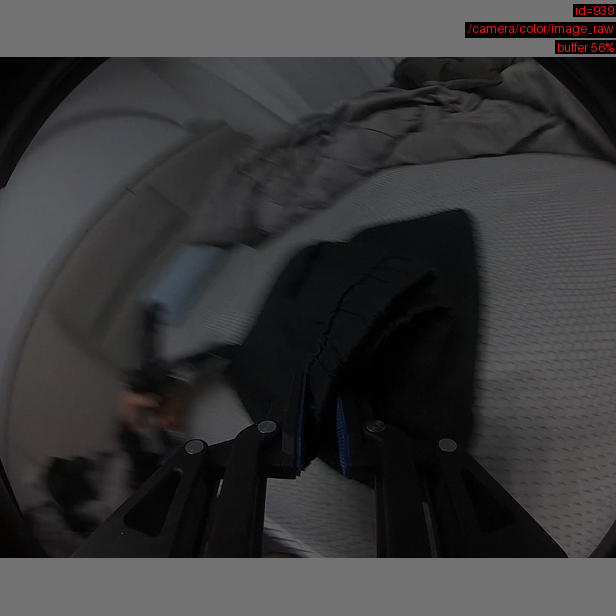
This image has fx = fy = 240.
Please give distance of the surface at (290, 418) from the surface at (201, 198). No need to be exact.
Around 104cm, point to point.
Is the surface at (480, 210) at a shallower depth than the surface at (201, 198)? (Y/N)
Y
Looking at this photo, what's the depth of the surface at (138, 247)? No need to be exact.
I'd say 96cm.
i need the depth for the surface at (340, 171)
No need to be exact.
Roughly 53cm.
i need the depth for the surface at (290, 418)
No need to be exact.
I'd say 8cm.
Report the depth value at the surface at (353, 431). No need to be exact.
Looks like 8cm.
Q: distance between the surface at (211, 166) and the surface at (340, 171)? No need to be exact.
Estimated: 135cm.
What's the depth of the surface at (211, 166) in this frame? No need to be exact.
About 130cm.
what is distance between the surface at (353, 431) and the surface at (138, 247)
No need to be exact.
Roughly 139cm.
